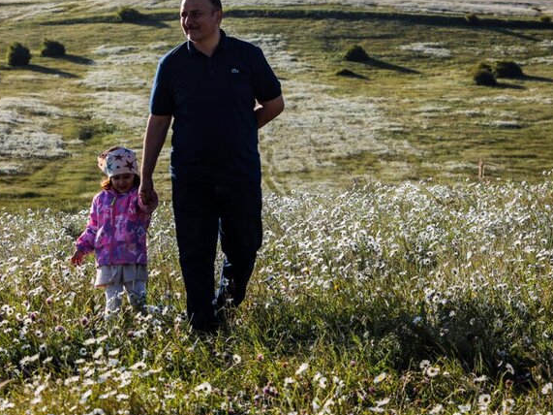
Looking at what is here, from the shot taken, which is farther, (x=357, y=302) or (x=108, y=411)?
(x=357, y=302)

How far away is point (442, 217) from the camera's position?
9857mm

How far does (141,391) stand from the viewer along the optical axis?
13.8 ft

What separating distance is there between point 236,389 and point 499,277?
2.69 metres

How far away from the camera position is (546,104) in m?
36.3

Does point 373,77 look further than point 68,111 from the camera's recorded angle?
Yes

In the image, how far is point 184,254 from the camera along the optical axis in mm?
5715

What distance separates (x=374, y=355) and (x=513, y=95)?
36425mm

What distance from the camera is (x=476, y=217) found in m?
8.92

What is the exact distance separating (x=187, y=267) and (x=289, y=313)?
0.88 metres

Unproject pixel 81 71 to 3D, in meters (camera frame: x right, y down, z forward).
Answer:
(-12.51, -8.75, 45.12)

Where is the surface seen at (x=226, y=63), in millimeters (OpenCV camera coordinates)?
(-400, -1144, 5664)

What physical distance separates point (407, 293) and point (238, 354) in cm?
167

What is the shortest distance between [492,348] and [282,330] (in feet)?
4.99

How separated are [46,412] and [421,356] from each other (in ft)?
8.15

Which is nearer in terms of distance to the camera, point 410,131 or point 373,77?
point 410,131

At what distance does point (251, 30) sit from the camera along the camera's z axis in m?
56.6

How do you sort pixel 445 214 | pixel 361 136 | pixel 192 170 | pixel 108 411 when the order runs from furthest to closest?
pixel 361 136 → pixel 445 214 → pixel 192 170 → pixel 108 411

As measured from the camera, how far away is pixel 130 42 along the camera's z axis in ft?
175

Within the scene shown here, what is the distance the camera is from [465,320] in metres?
5.30

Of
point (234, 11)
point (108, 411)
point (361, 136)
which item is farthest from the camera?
point (234, 11)

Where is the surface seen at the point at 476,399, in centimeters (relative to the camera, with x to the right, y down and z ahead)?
(113, 109, 427)

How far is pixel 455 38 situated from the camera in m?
54.7
